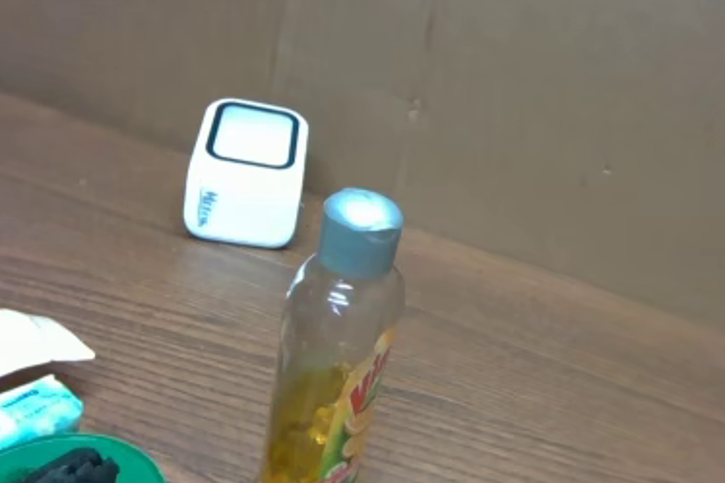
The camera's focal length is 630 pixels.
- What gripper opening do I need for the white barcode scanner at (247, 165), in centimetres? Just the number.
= 8.7
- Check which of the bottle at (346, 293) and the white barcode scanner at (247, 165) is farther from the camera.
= white barcode scanner
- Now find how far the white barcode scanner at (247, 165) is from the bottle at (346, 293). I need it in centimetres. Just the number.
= 31.2
